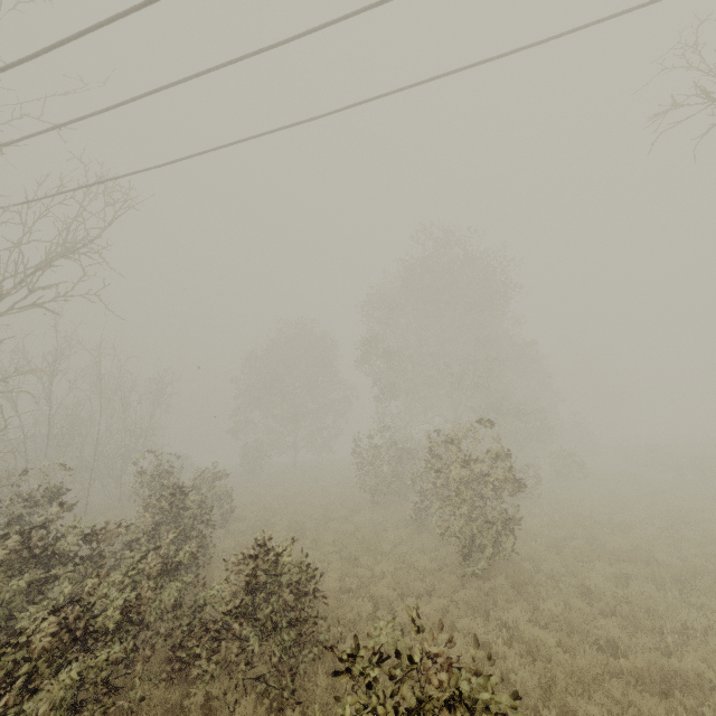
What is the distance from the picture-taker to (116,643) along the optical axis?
16.0 ft

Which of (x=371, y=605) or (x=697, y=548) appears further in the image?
(x=697, y=548)

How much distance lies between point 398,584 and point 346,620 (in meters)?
2.25

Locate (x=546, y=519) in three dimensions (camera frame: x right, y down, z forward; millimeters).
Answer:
(7701, 6604, 14625)

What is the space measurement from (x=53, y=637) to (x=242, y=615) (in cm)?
257

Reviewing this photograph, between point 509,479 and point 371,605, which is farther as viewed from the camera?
point 509,479

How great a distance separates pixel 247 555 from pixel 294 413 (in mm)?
26977

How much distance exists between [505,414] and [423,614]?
15.7 m

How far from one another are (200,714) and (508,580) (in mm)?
7075

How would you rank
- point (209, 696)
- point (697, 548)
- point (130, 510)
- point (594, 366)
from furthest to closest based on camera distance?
point (594, 366)
point (130, 510)
point (697, 548)
point (209, 696)

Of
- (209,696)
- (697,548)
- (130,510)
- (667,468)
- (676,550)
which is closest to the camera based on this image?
(209,696)

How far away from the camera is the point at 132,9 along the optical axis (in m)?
5.37

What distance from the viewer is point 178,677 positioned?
6449 millimetres

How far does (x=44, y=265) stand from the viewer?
9.34 meters

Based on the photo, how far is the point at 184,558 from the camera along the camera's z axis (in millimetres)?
7598

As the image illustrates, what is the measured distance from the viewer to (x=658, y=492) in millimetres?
18203

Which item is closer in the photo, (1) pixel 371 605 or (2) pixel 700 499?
(1) pixel 371 605

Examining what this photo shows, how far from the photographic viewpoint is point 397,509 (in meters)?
17.7

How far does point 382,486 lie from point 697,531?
12.0 meters

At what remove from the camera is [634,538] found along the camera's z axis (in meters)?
11.2

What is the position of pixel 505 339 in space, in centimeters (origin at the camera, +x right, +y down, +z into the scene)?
(1124, -141, 2734)
